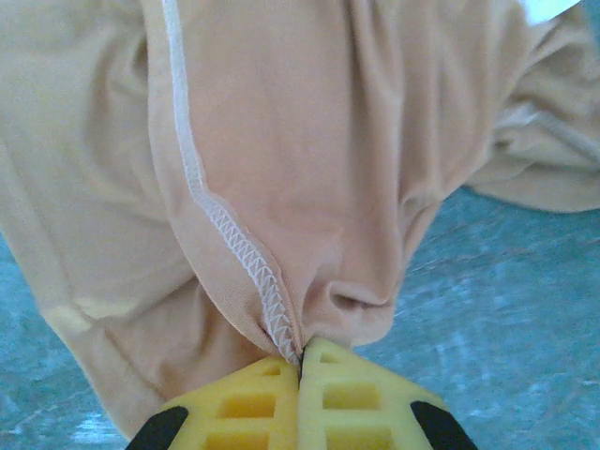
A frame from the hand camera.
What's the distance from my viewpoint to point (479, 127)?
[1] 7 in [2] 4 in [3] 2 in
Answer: 1
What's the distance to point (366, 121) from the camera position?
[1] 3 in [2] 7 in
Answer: 2
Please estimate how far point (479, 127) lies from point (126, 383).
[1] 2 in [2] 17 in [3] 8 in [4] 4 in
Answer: 3
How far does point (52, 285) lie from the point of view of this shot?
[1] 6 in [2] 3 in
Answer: 1
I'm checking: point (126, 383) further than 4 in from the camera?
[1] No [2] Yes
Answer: 2
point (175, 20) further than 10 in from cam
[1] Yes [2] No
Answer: 2
